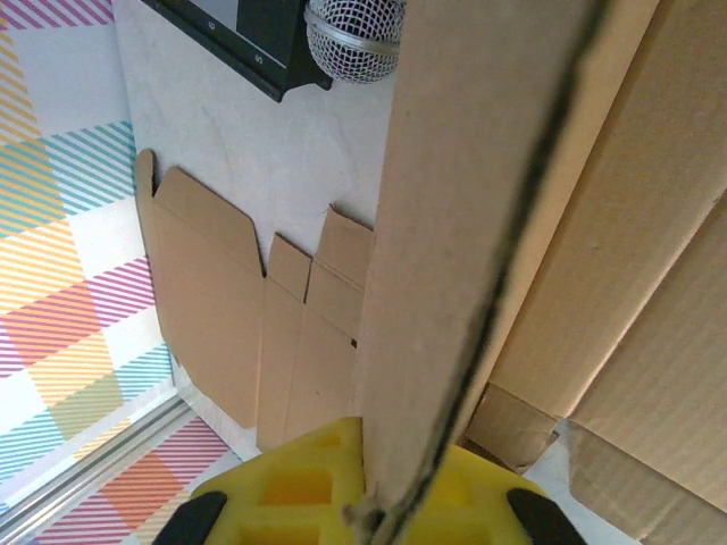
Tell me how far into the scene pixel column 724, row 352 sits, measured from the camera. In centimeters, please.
about 19.5 cm
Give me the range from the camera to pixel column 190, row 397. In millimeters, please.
about 713 mm
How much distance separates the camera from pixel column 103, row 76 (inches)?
about 15.8 in
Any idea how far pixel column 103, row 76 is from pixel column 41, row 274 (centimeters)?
about 21.4 cm
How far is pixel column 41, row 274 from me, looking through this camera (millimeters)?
about 462 mm
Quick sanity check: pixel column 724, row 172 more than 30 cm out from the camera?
no
